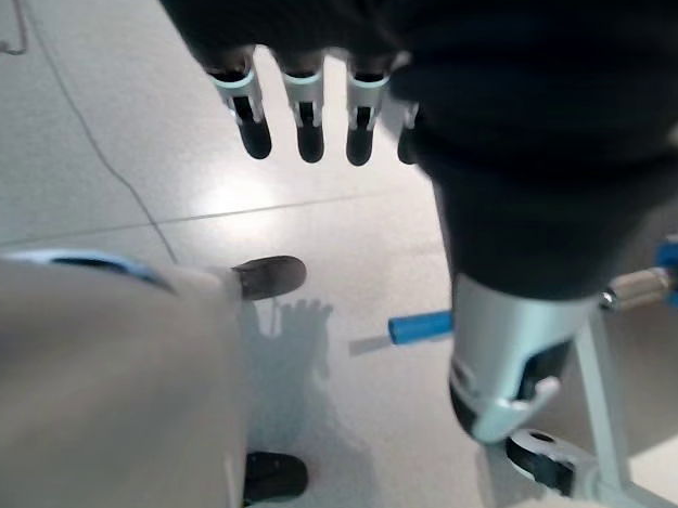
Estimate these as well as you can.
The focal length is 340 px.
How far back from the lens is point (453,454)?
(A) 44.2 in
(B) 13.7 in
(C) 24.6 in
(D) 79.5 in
(C) 24.6 in
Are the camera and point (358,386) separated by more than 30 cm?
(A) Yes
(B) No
(A) Yes
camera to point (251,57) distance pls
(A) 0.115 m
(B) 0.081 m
(A) 0.115 m
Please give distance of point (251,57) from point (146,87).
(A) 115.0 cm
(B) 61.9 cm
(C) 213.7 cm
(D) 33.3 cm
(B) 61.9 cm
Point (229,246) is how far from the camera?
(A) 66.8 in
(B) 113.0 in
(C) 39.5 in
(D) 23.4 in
(D) 23.4 in
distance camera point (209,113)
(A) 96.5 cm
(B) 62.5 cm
(B) 62.5 cm
